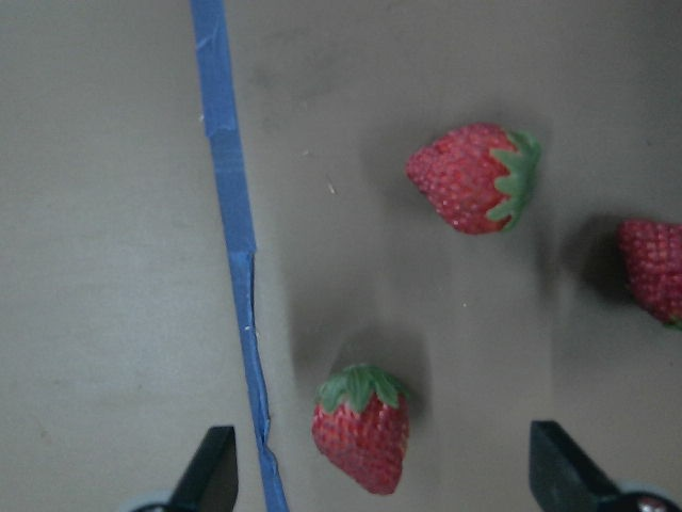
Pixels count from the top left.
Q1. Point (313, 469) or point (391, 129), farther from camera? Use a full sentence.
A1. Comparing point (313, 469) with point (391, 129), the object at greater depth is point (313, 469).

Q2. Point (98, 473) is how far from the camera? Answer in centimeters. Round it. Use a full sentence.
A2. The distance from the camera to point (98, 473) is 18 centimeters.

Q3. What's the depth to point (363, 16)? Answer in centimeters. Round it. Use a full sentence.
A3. The distance between the lens and point (363, 16) is 15 centimeters.

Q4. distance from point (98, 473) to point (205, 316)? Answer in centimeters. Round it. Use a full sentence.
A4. Between point (98, 473) and point (205, 316), the distance is 8 centimeters.

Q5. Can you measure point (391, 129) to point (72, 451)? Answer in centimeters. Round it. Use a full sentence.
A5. Between point (391, 129) and point (72, 451), the distance is 16 centimeters.

